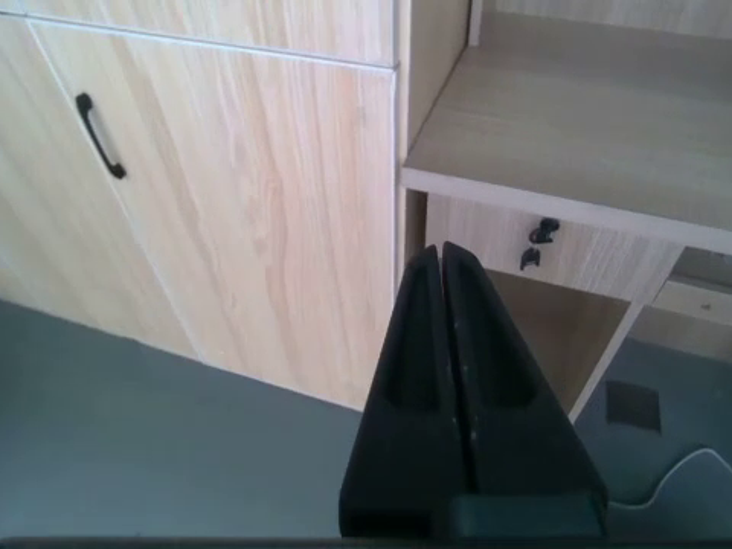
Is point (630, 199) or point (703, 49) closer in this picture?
point (630, 199)

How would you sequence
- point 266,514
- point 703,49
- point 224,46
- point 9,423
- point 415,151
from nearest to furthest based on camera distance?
point 224,46, point 415,151, point 703,49, point 266,514, point 9,423

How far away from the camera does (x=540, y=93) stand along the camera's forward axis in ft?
2.130

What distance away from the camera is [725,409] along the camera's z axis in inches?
41.96

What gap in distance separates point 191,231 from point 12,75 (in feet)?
0.889

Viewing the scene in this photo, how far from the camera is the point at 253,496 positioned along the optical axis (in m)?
0.930

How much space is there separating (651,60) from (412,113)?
435 mm

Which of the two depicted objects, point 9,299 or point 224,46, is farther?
point 9,299

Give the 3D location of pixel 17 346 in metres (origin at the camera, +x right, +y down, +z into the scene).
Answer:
(-0.797, 0.167, 1.162)

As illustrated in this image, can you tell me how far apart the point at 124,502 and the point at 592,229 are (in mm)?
939

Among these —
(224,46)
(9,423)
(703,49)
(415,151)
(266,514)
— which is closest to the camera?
(224,46)

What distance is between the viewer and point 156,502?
933 mm

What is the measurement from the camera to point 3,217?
0.861 meters

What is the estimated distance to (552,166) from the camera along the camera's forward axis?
1.803 ft

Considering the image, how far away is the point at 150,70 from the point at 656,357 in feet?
3.927

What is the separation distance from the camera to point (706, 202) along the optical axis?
50.8 centimetres

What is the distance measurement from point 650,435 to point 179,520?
3.222 ft

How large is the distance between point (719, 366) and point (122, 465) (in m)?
1.343

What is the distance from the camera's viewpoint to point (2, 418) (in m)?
1.055

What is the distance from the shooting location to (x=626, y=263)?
55.9 centimetres

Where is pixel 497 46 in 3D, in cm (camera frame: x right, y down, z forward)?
(20.1, -34.3, 73.8)

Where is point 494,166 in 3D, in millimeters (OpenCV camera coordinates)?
(146, -120, 550)

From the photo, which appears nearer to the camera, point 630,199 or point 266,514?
point 630,199
